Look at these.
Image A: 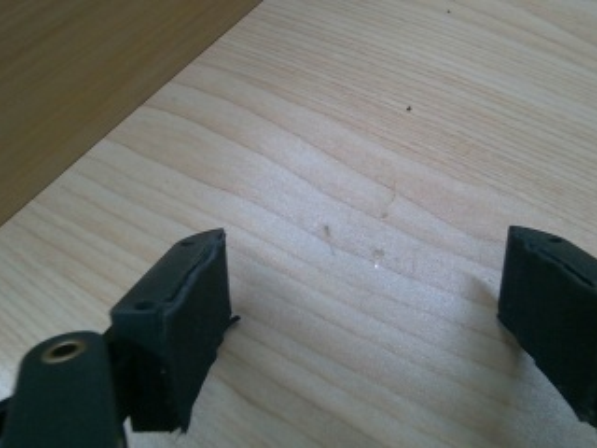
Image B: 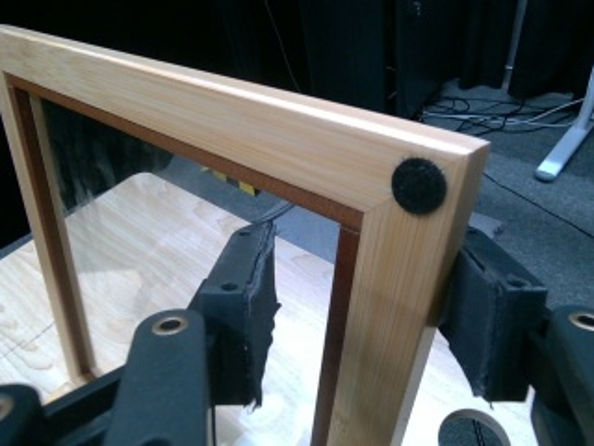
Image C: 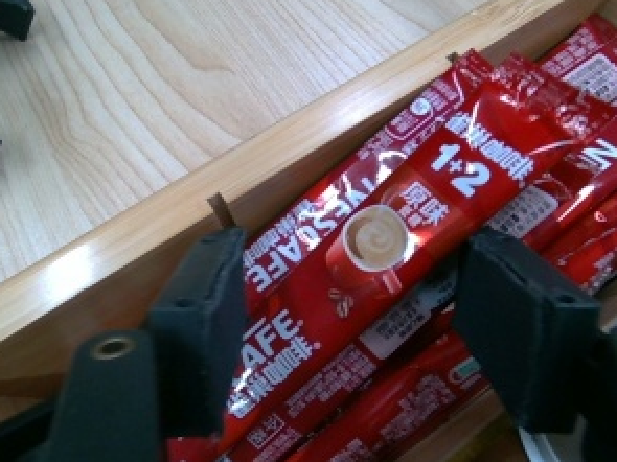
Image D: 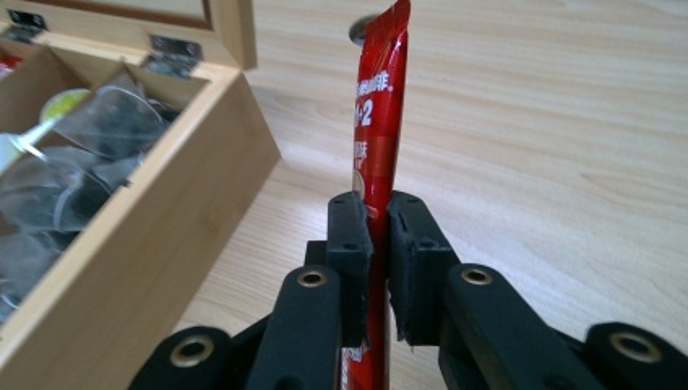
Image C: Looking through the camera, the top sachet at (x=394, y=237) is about 102 mm away.
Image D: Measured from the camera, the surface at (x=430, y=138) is 236 mm away.
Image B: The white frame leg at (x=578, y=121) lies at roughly 1462 mm from the camera.
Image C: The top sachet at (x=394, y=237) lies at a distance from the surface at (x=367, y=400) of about 39 mm.
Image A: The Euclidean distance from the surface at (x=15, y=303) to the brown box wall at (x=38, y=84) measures 59 mm.
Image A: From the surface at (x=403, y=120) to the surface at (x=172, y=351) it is 105 mm.
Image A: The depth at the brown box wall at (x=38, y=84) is 115 mm.
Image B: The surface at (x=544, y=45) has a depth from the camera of 1533 mm.
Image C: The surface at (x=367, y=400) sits 106 mm from the camera.
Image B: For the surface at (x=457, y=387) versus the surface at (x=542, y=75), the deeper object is the surface at (x=542, y=75).
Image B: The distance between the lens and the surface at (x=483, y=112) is 1706 mm.
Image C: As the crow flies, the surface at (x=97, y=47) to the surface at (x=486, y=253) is 209 mm.
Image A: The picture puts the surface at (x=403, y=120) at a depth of 135 mm.
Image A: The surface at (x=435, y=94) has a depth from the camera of 140 mm.
